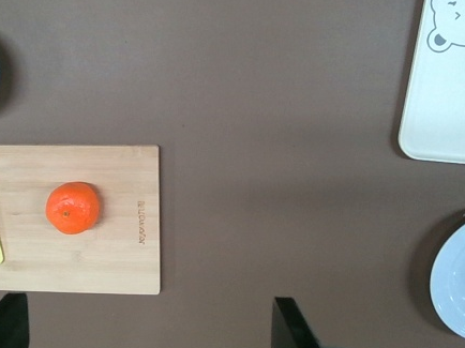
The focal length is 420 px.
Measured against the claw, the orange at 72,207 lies left.
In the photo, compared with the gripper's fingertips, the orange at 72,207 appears higher.
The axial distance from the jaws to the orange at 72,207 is 416 millimetres.
